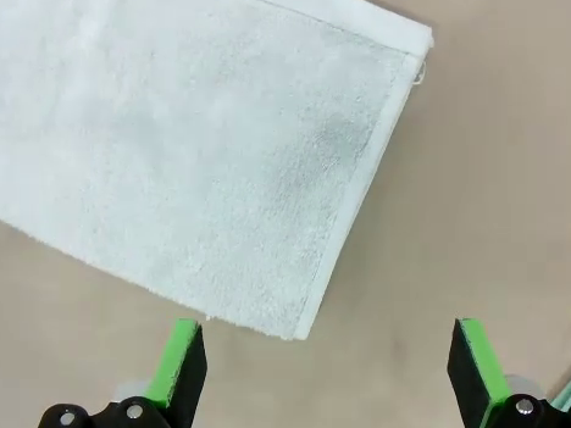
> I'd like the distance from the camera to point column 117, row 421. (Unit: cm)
8.9
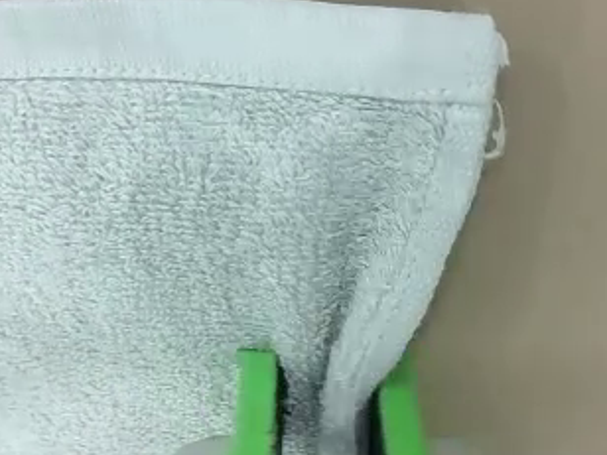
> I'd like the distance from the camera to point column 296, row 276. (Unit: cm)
13.6
